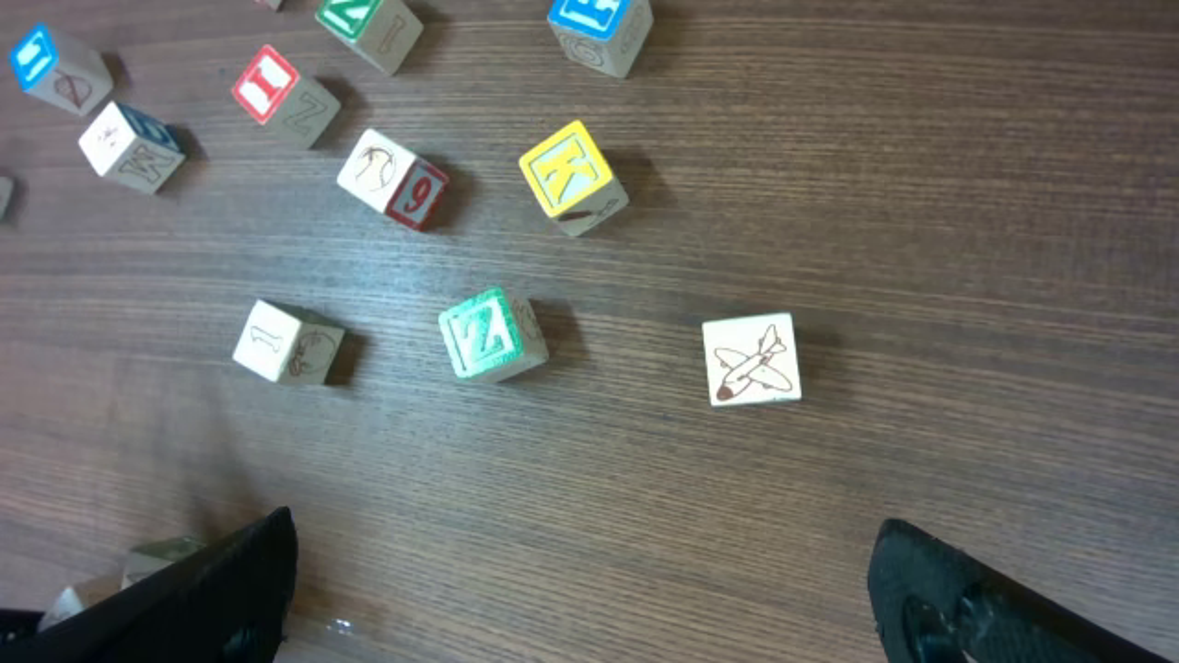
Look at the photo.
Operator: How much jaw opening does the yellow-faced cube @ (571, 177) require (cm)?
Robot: Approx. 3.0 centimeters.
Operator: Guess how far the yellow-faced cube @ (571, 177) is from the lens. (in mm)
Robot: Approx. 230 millimeters.
